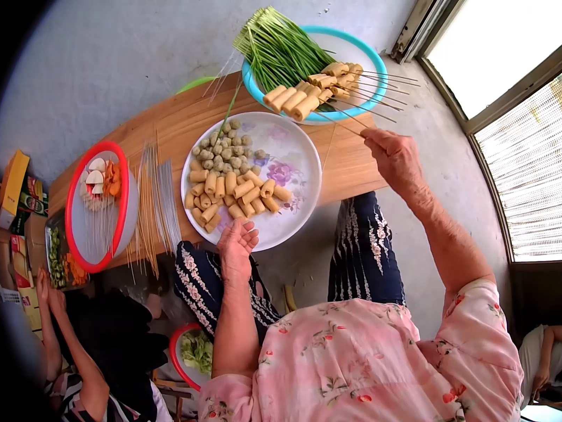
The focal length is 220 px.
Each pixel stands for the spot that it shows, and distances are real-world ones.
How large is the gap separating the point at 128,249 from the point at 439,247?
753 mm

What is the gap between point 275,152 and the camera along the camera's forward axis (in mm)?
542

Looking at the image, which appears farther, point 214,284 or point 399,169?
point 214,284

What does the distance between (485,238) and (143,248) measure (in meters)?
1.469

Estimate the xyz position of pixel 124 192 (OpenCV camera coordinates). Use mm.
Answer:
(-383, -40, 421)

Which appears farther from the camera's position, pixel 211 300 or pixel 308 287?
pixel 308 287

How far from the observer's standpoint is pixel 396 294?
41.0cm

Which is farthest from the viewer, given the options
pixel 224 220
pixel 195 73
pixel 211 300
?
pixel 195 73

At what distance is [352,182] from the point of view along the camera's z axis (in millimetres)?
532

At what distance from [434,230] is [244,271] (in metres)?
0.338

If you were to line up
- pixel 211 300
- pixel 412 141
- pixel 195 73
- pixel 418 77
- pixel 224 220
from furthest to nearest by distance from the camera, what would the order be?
1. pixel 418 77
2. pixel 195 73
3. pixel 224 220
4. pixel 211 300
5. pixel 412 141

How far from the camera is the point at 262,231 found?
0.513 m

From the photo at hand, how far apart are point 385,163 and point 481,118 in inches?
43.47

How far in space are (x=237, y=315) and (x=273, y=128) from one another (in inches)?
17.98

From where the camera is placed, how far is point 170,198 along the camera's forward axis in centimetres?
53.8

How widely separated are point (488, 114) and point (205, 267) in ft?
4.531

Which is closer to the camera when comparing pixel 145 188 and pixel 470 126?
pixel 145 188

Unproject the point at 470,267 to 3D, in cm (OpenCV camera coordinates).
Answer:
(26.4, 8.5, 21.1)

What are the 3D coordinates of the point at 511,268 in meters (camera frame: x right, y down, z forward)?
(1.300, 0.358, 0.661)

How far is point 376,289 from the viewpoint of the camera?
1.388 feet

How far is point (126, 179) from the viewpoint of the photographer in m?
0.428

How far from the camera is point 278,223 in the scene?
0.510 metres

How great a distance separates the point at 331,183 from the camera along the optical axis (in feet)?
1.763
